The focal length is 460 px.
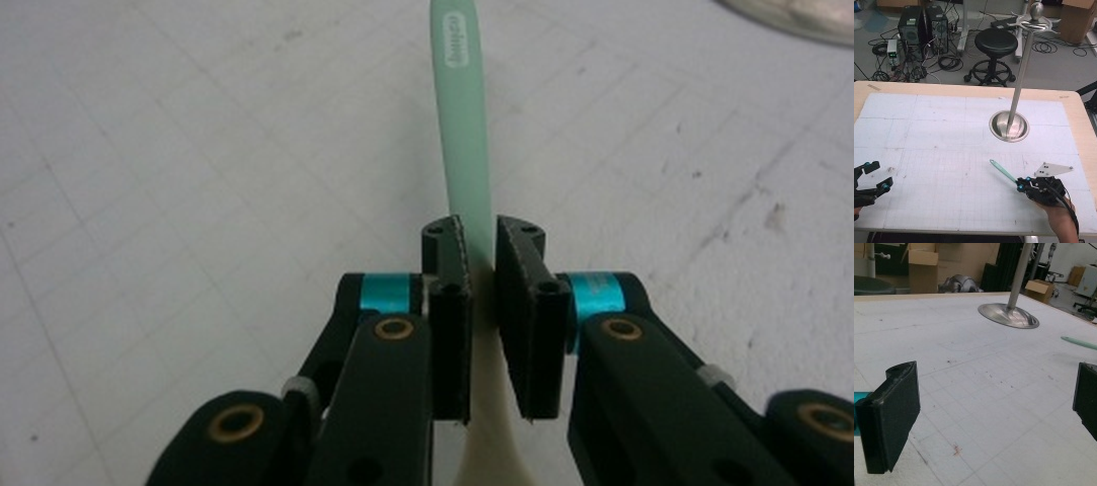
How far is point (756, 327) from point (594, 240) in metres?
0.046

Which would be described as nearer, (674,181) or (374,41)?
(674,181)

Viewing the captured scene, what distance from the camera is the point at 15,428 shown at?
0.128 metres

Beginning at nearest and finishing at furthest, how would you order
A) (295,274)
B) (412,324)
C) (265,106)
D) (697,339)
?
(412,324) → (697,339) → (295,274) → (265,106)

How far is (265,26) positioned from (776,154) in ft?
0.695

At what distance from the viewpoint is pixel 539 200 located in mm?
146

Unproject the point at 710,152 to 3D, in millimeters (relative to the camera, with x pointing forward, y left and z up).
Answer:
(148, -93, 30)

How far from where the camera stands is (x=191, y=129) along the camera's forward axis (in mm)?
181

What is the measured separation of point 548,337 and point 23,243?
184mm

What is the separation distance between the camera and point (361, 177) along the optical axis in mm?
159

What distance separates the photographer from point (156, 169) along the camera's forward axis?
172 millimetres

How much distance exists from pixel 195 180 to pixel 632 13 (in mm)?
186

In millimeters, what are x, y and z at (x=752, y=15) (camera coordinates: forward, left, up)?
(177, -129, 90)

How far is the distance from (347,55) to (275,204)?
0.078 meters

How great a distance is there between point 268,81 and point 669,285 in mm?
169

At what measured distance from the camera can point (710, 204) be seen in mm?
138

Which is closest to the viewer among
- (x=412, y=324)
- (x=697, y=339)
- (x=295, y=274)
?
(x=412, y=324)

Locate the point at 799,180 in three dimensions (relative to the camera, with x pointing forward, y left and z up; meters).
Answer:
(0.139, -0.116, 0.020)

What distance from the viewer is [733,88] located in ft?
0.526

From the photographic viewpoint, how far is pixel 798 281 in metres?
0.123

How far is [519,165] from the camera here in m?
0.154

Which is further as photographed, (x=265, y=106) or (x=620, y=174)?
(x=265, y=106)

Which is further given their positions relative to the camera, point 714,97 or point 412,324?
point 714,97
